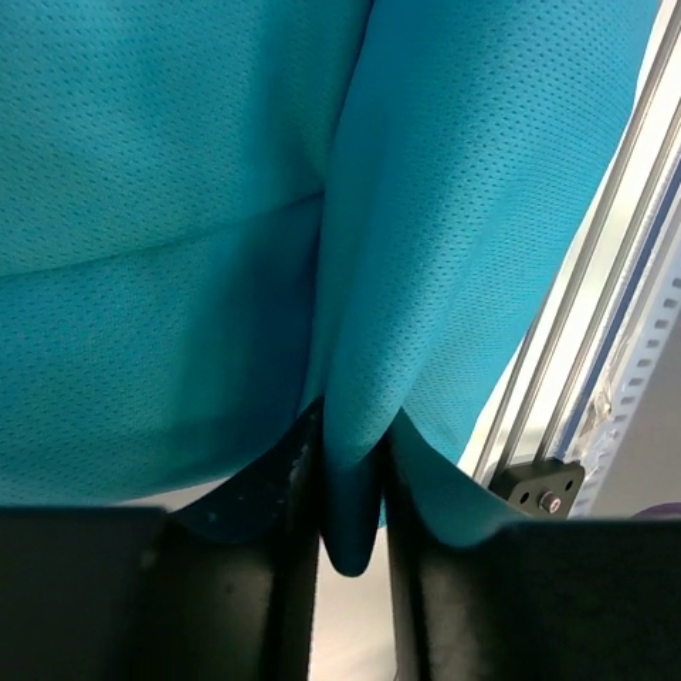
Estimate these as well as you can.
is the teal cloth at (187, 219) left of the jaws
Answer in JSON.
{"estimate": true}
